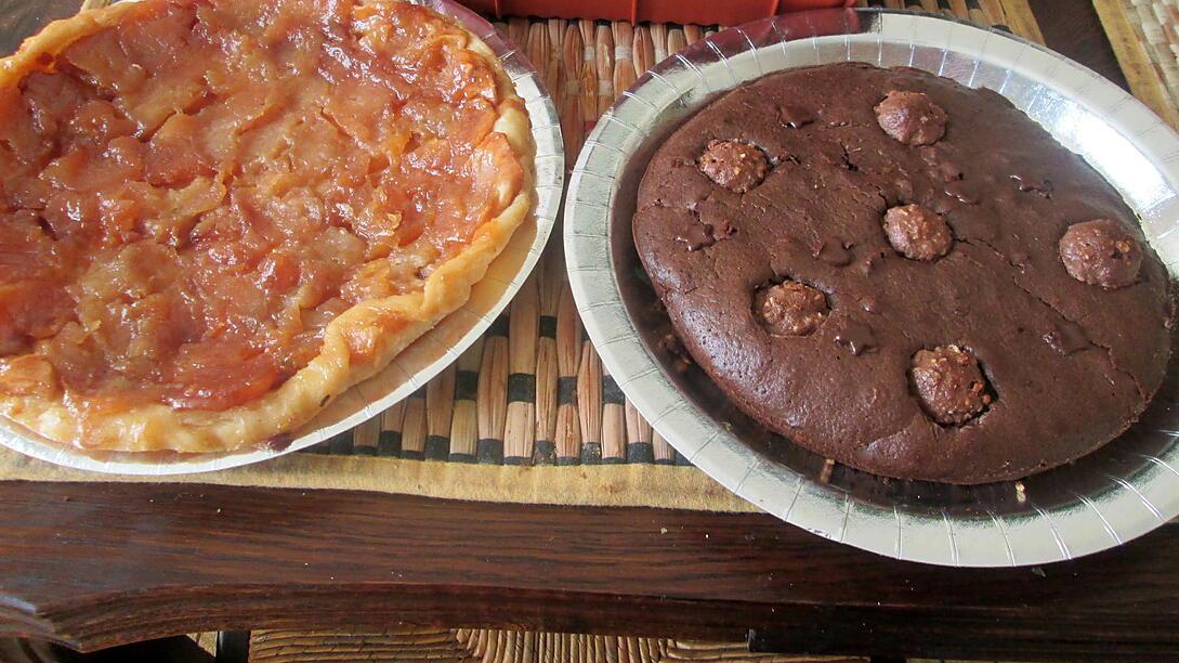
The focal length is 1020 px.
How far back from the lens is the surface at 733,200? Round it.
43 cm

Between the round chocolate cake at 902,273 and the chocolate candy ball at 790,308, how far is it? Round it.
5 cm

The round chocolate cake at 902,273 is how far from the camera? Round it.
41 cm

